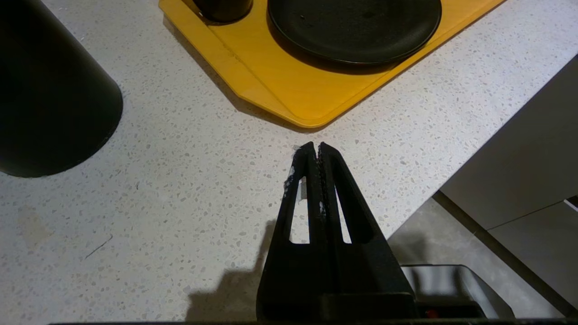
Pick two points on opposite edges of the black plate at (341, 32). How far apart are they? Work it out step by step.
Actual size: about 16.9 cm
Edge pixels: (280, 32), (434, 32)
Size in the image = 434 - 280 = 154 px
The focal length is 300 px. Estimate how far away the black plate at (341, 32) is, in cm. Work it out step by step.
Distance = focal length * actual size / size in the image = 300 * 16.9 / 154 = 32.9 cm
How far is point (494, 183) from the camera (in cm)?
81.8
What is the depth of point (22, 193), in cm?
26.4
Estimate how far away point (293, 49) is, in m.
0.332
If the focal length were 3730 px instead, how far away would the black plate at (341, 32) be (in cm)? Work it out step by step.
Distance = focal length * actual size / size in the image = 3730 * 16.9 / 154 = 409.3 cm
